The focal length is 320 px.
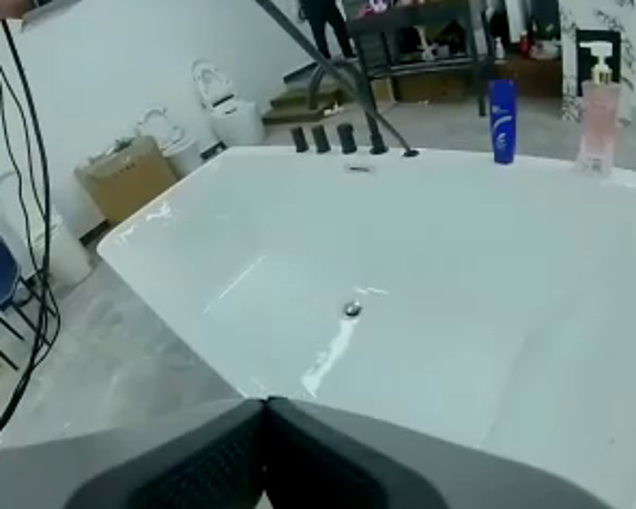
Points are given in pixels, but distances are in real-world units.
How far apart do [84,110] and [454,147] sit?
3.039m

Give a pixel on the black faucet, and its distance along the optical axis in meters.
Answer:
[342, 129], 0.938 meters

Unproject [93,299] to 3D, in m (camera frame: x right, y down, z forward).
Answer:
(-1.493, 0.317, 1.854)

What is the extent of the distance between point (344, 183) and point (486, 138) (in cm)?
149.4

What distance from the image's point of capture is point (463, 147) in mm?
1953

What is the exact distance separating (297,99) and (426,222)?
314.7 centimetres

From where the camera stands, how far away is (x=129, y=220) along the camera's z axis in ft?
3.662

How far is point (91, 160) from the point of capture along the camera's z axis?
2.401 metres

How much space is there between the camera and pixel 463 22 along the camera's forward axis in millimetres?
2377

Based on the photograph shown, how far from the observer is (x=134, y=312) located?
1.637m

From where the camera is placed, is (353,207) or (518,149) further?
(518,149)

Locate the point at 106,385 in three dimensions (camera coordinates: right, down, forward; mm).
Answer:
(-974, 631, 1270)

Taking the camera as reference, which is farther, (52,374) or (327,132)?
(327,132)

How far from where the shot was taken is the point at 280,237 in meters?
1.347

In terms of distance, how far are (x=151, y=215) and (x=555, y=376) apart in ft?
4.518

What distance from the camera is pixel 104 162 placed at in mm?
2198

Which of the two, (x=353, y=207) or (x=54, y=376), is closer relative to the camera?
(x=353, y=207)

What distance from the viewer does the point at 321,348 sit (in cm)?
104.0
